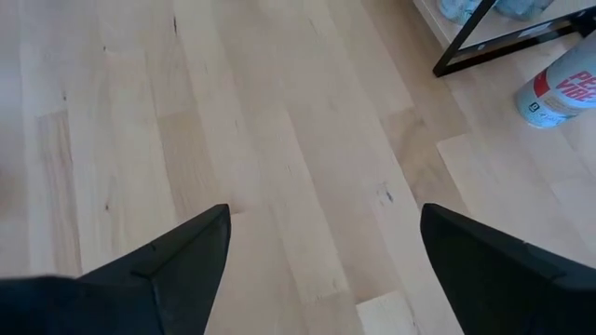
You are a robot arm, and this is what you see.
**Do you know how far the fingertips are from the can at (555, 97)? A rough figure will do.**
32 cm

